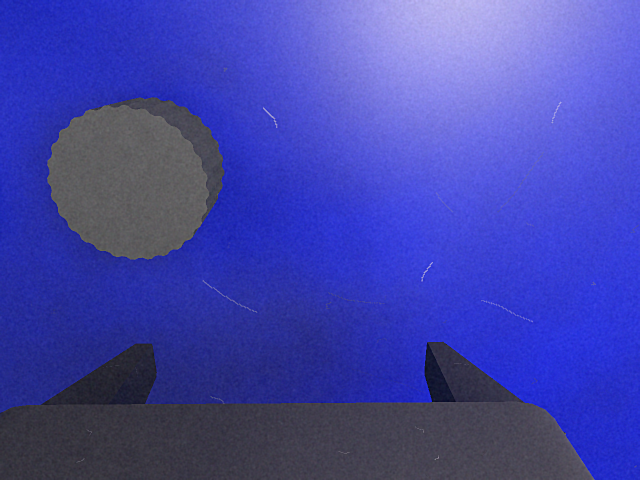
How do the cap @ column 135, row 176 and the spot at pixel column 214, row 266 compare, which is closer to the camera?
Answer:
The cap @ column 135, row 176, I think.
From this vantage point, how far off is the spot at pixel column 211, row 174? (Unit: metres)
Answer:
Depth: 0.167 metres.
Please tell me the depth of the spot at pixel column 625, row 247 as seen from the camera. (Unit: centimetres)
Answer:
It's roughly 20.8 centimetres from the lens.
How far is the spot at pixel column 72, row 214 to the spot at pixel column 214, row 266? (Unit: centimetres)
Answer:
The distance is about 6.2 centimetres.
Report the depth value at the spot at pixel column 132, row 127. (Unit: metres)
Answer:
The camera is 0.153 metres from the spot at pixel column 132, row 127.
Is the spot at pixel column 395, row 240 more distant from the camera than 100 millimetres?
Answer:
Yes.
